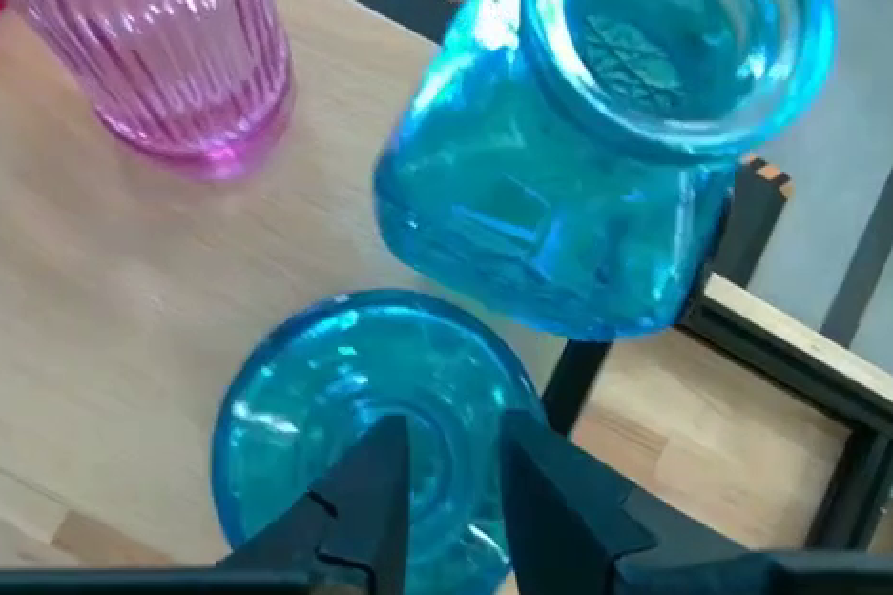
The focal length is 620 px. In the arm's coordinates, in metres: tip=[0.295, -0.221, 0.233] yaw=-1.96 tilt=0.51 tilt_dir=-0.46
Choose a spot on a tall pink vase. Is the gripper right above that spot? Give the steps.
Tall pink vase: at (174, 54)
Going straight down, the gripper lands at: (415, 432)
Gap right in the picture ≈ -0.062 m
Gap up in the picture ≈ 0.087 m
Picture right, in the arm's axes = (cos(yaw), sin(yaw)) = (cos(-1.96), sin(-1.96)) = (-0.379, -0.925)
Picture up, in the arm's axes = (-sin(yaw), cos(yaw)) = (0.925, -0.379)
Move = gap right × picture right + gap up × picture up = -0.062 × (-0.379, -0.925) + 0.087 × (0.925, -0.379) = (0.104, 0.024) m
Goal = tip + move = (0.295, -0.221) + (0.104, 0.024) = (0.399, -0.197) m
Distance to move = √(0.104² + 0.024²) = 0.107 m
Lined up (within 0.02 m)? 0.107 ≥ 0.02, so no
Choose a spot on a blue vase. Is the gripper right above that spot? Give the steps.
Blue vase: at (602, 92)
Going straight down, the gripper lands at: (415, 432)
Gap right in the picture ≈ 0.016 m
Gap up in the picture ≈ 0.047 m
Picture right, in the arm's axes = (cos(yaw), sin(yaw)) = (cos(-1.96), sin(-1.96)) = (-0.379, -0.925)
Picture up, in the arm's axes = (-sin(yaw), cos(yaw)) = (0.925, -0.379)
Move = gap right × picture right + gap up × picture up = 0.016 × (-0.379, -0.925) + 0.047 × (0.925, -0.379) = (0.037, -0.033) m
Goal = tip + move = (0.295, -0.221) + (0.037, -0.033) = (0.332, -0.254) m
Distance to move = √(0.037² + (-0.033)²) = 0.050 m
Lined up (within 0.02 m)? 0.050 ≥ 0.02, so no
